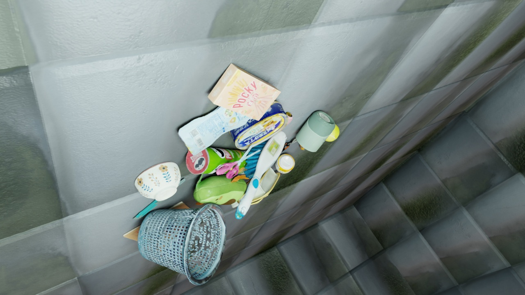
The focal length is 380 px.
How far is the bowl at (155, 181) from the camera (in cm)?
93.2
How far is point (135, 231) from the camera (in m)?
1.237
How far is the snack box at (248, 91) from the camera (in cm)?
78.2
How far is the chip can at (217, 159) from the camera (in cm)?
100.4
